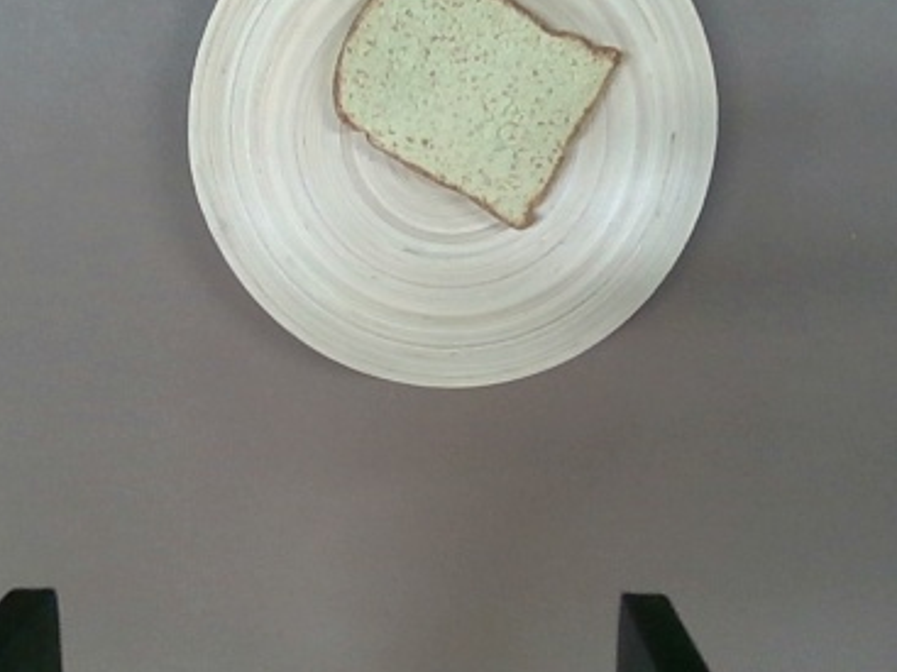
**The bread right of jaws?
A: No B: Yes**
B: Yes

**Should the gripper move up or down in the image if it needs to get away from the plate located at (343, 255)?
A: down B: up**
A: down

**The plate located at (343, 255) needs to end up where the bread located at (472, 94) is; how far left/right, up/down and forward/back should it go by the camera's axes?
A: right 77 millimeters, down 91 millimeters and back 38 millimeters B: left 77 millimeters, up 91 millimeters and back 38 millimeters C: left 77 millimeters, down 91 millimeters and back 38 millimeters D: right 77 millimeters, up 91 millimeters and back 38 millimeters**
D: right 77 millimeters, up 91 millimeters and back 38 millimeters

